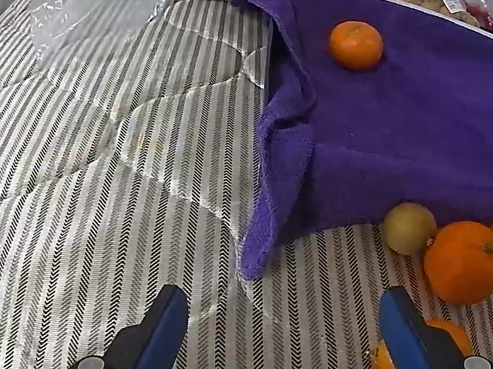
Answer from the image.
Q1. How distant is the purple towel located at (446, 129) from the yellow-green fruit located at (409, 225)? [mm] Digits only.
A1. 110

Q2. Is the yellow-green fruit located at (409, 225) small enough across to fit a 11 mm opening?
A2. No.

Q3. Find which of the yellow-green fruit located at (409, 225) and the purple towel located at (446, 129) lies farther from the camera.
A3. purple towel

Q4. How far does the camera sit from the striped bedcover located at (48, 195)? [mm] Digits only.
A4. 166

